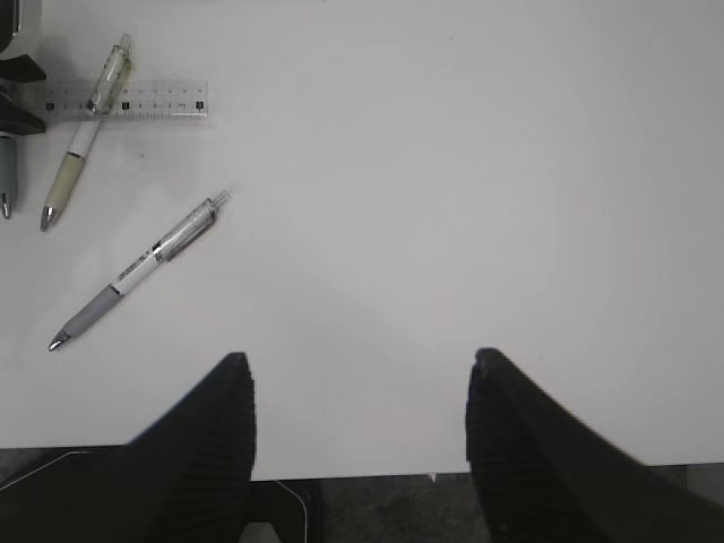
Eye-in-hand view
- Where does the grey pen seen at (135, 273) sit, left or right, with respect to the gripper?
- left
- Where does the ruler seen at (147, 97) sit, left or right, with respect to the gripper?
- left
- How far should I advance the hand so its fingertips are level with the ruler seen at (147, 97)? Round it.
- approximately 12 in
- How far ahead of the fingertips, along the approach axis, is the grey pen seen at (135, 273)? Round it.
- approximately 9 in
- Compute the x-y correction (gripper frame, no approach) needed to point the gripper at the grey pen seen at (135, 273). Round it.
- 6 in left and 4 in down
